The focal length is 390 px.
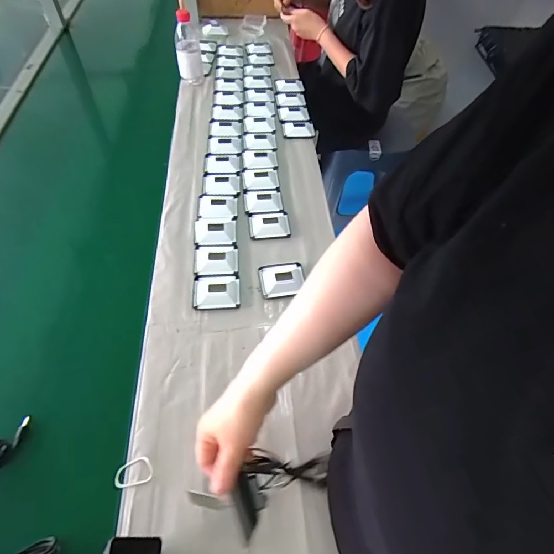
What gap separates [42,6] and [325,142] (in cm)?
94.0

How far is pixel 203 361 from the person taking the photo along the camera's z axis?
599 mm

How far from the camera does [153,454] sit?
523mm

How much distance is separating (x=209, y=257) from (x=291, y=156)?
0.418 metres

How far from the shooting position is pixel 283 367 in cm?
39.0

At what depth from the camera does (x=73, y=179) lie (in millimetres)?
1615

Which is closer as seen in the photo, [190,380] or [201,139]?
[190,380]

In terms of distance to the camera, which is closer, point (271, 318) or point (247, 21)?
point (271, 318)

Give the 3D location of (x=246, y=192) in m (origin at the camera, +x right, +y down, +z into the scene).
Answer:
(-0.066, -0.183, 0.826)

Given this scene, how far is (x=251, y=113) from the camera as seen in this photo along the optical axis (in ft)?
3.270

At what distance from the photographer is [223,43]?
124.9 cm

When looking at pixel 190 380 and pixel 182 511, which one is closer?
pixel 182 511

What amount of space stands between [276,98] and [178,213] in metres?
0.496

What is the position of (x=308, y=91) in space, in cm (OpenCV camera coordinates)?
(9.6, -55.9, 113.8)

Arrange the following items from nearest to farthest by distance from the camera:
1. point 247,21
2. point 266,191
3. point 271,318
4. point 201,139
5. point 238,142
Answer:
point 271,318, point 266,191, point 238,142, point 201,139, point 247,21

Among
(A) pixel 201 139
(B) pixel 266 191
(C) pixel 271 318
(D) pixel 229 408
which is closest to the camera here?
(D) pixel 229 408

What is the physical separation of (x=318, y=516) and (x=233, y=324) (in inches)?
11.57

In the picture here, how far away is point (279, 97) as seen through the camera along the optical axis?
1069mm

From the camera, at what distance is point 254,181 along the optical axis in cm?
84.0

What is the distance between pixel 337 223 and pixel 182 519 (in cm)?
125.0

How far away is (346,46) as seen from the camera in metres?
1.090

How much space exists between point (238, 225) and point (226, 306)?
0.186m

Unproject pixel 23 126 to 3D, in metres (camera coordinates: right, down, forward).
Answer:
(-0.832, -0.494, 1.264)
